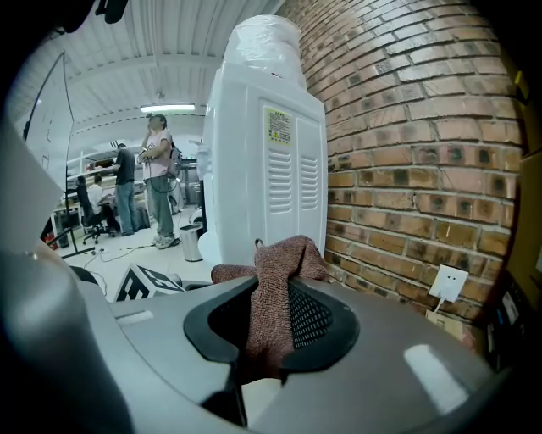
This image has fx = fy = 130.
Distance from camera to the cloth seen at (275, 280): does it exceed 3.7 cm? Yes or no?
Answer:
Yes
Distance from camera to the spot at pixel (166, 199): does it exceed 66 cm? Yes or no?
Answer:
Yes
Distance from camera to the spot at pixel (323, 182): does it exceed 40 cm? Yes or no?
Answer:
No
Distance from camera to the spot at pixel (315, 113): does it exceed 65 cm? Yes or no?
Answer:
No
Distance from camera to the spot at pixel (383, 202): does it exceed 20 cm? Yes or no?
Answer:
Yes
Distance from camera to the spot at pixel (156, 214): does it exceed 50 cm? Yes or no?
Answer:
Yes
